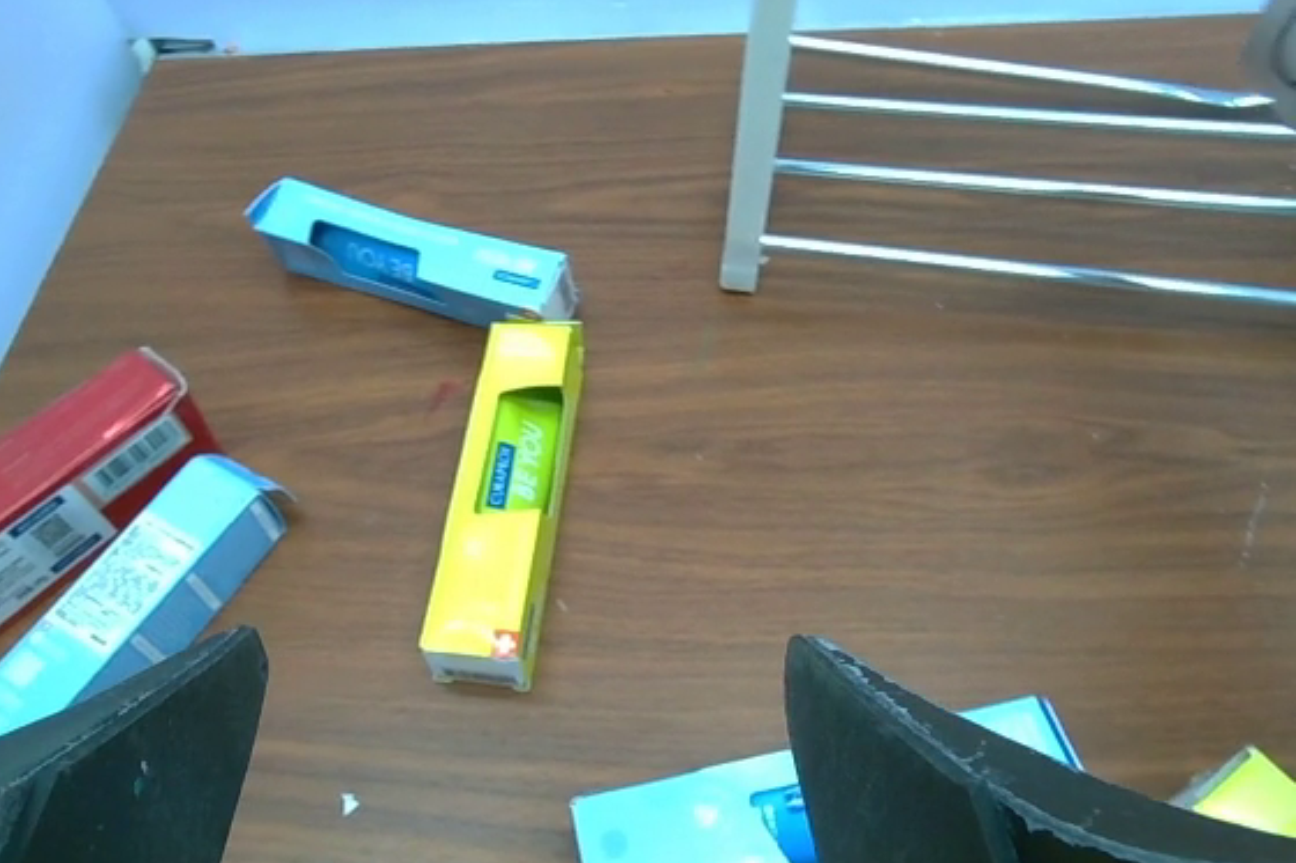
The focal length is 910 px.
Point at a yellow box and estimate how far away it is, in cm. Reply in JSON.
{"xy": [487, 607], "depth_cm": 32.8}
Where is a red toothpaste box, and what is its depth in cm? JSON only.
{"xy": [24, 510], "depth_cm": 35.4}
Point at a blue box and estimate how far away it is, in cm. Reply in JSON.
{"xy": [188, 551], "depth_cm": 35.1}
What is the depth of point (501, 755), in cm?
33.3
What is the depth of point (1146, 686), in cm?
32.9
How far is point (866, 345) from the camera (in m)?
0.426
